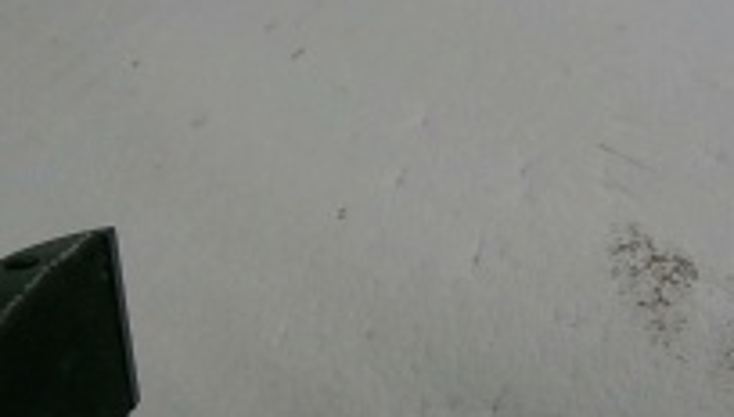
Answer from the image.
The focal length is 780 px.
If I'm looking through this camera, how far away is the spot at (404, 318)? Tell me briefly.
Maybe 158 mm.

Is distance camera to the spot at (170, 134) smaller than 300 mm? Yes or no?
Yes

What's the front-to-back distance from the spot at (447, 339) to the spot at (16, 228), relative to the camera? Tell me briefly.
Roughly 31 mm farther from the camera.

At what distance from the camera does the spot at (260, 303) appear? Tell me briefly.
Close to 164 mm.

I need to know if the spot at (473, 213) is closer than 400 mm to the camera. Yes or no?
Yes

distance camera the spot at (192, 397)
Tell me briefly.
About 153 mm from the camera.

